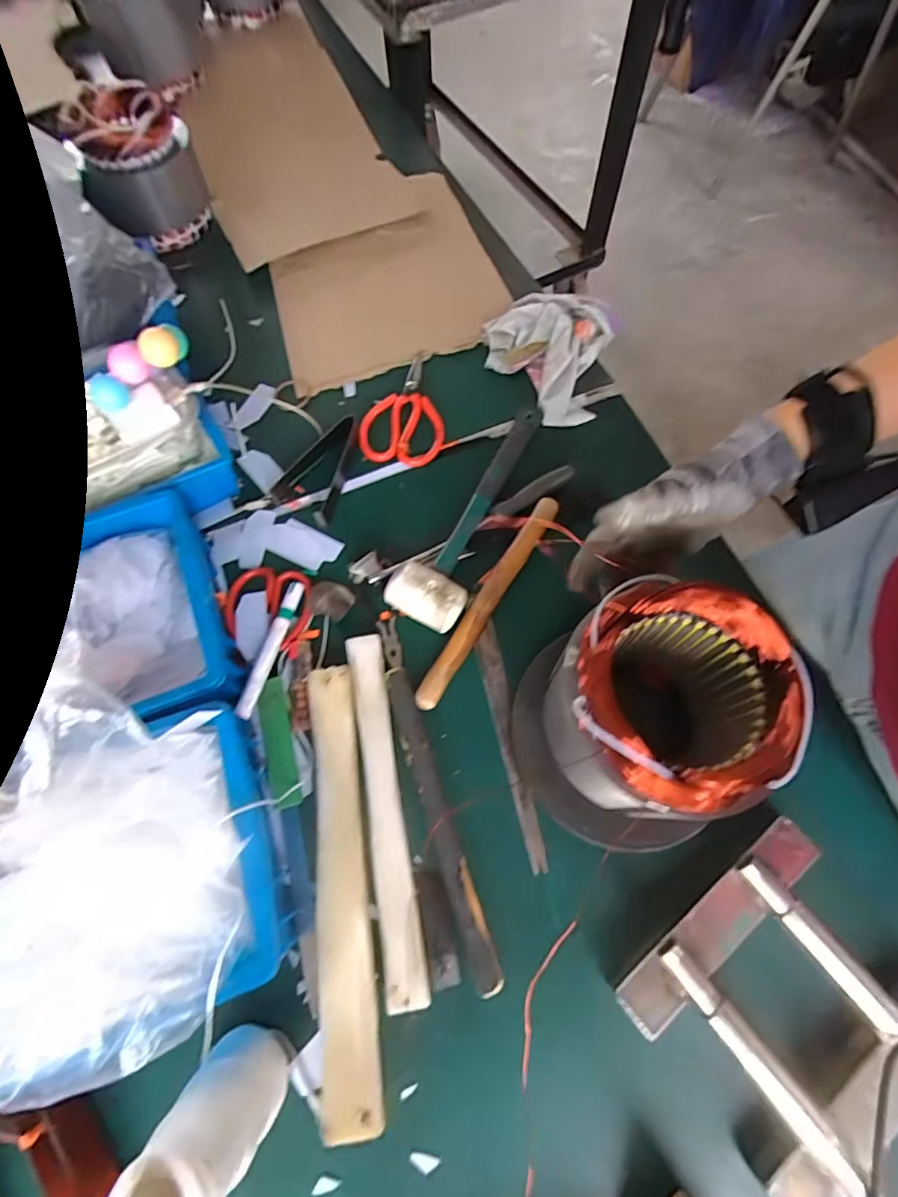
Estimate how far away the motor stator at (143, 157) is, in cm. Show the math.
Edges: (134, 80), (134, 238)
Physical size ≈ 20.3 cm
Size in pixels = 238 - 80 = 158 px
Focal length ≈ 510 px
Distance from the camera = focal length × physical size / size in pixels = 510 × 20.3 / 158 = 65.5 cm
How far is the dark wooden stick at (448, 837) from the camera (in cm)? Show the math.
Edges: (388, 670), (493, 996)
Physical size ≈ 29.8 cm
Size in pixels = √((493 - 388)² + (996 - 670)²) = 342 px
Distance from the camera = focal length × physical size / size in pixels = 510 × 29.8 / 342 = 44.4 cm
